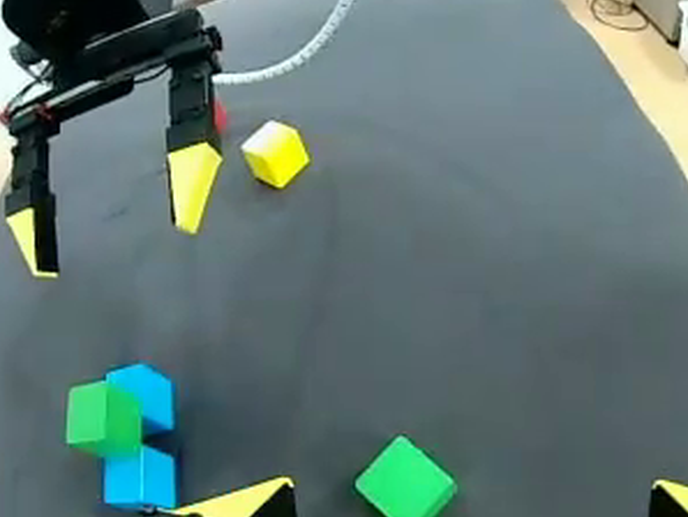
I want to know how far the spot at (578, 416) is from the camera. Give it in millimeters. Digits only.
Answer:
202
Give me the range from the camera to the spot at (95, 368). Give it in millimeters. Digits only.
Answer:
306
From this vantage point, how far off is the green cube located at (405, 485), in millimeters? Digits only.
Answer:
181
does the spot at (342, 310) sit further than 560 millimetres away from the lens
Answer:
Nope.
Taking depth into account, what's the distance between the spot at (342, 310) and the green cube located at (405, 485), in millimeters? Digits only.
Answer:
113
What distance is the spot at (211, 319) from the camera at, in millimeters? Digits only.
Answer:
296
